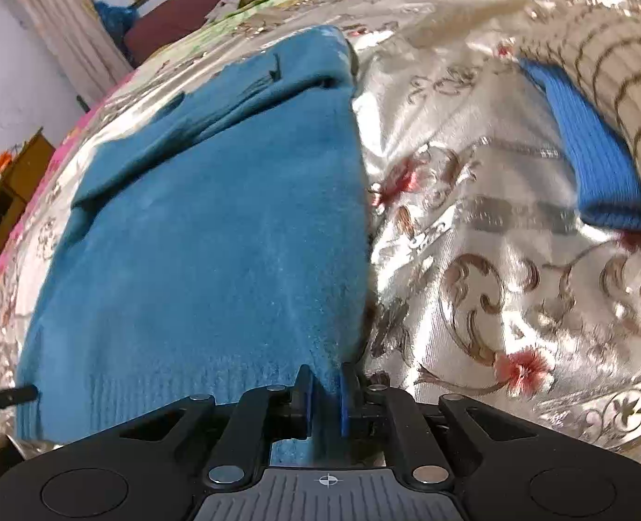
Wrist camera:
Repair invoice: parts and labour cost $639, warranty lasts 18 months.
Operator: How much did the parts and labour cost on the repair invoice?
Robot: $639
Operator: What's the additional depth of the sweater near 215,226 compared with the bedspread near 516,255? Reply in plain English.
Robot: The sweater near 215,226 sits deeper in the scene than the bedspread near 516,255, by 10.0 cm.
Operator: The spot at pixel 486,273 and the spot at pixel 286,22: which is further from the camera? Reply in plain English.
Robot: Comparing the spot at pixel 486,273 with the spot at pixel 286,22, the object at greater depth is the spot at pixel 286,22.
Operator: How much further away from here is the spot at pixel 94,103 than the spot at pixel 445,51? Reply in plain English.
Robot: The range offset of the spot at pixel 94,103 beyond the spot at pixel 445,51 is 162.2 cm.
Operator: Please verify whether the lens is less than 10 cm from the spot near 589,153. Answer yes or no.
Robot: No
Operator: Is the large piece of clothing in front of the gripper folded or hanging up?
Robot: Folded
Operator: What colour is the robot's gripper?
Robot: The gripper is mostly black.
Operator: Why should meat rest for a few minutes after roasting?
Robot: Resting helps the meat hold on to its juices when it is cut.
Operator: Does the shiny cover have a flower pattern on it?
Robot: Yes, it does
